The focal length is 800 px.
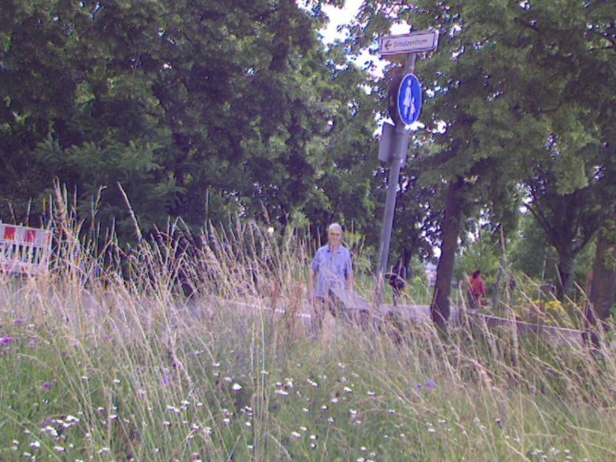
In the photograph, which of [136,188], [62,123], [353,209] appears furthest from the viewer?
[353,209]

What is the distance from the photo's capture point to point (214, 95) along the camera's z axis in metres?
18.7

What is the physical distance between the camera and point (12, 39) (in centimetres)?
1695

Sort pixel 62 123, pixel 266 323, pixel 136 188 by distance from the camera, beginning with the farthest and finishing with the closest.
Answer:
1. pixel 62 123
2. pixel 136 188
3. pixel 266 323

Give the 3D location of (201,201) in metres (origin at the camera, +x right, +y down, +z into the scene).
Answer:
(-2.47, -0.66, 18.43)

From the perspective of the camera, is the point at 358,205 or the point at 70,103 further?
the point at 358,205

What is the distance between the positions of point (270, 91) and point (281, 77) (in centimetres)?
54

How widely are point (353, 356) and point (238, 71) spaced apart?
46.7 feet

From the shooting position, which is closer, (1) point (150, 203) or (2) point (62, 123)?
(1) point (150, 203)

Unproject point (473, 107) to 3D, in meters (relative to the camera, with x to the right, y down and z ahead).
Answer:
(2.24, -1.62, 10.95)

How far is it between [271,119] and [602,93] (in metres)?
8.76

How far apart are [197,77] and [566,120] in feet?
27.0

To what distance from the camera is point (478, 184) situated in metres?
16.3

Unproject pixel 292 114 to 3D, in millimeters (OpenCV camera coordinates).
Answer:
(-383, -2669, 19090)

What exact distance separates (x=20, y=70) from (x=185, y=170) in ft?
13.2

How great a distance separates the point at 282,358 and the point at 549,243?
25586mm

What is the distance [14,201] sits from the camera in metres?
16.7

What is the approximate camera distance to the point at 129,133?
1842cm

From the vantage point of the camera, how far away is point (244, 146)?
2045 cm

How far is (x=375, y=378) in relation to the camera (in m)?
5.79

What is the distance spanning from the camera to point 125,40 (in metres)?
17.8

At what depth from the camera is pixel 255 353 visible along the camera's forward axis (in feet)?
16.5
